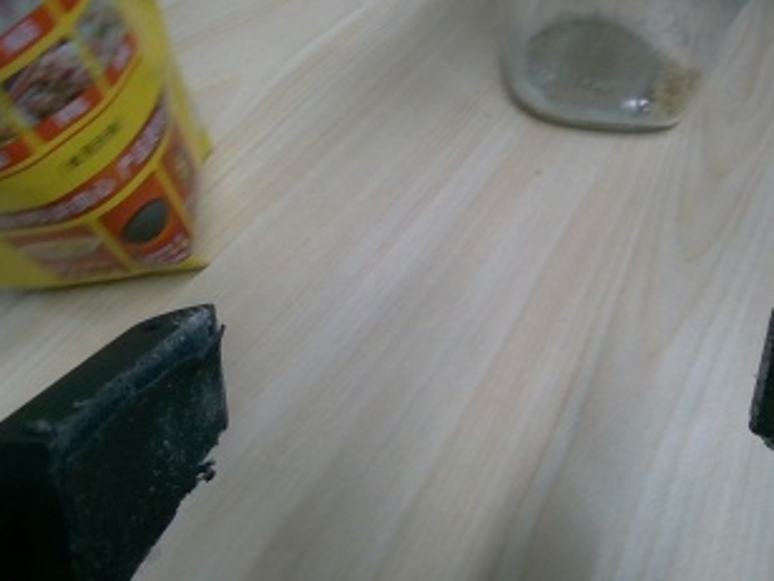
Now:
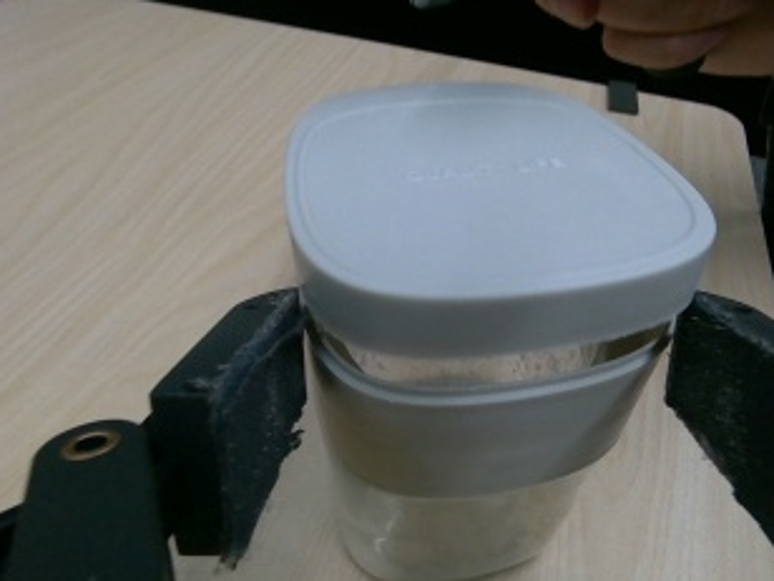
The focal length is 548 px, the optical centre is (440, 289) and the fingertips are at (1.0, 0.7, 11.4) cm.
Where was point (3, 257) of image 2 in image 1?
out of view
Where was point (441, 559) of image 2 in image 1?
[579, 90]
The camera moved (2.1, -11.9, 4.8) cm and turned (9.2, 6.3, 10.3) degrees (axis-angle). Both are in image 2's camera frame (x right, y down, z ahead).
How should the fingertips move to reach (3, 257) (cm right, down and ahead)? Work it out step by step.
Match in image 1: out of view, so can't triangulate
Depth ≈ 24.7 cm
Right of the camera ≈ -19.9 cm
Down from the camera ≈ -1.5 cm
From the fingertips = (right, down, depth) − fingertips = (-19.9, -1.5, 24.7) − (1.0, 0.7, 11.4) = (-20.9, -2.2, 13.3) cm
Is that point where the fingertips would close? no
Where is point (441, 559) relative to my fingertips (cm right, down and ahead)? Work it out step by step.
Match in image 1: (579, 90)
Lens distortion: small
Corrected for the turn = (579, 90) rotated by (-9.2, -6.3, -10.3) degrees = (484, 172)
Parallax in y = 172 − 559 = -387 px
Pixels from centre = 172 − 289 = -117 px
Depth = (focal length × move down − pixels from centre × move ahead) ÷ parallax = (548 × (-11.9) − (-117) × 4.8) ÷ (-387) = (-6521.2 − (-561.6)) ÷ (-387) = -5959.6 ÷ (-387) = 15.4 cm
Right of the camera = (x − centre x) × depth ÷ focal length = (441 − 440) × 15.4 ÷ 548 = 0.0 cm
Down from the camera = (y − centre y) × depth ÷ focal length = (559 − 289) × 15.4 ÷ 548 = 7.6 cm
From the fingertips = (right, down, depth) − fingertips = (0.0, 7.6, 15.4) − (1.0, 0.7, 11.4) = (-1.0, 6.9, 4.0) cm
Is that point where the fingertips would close? no
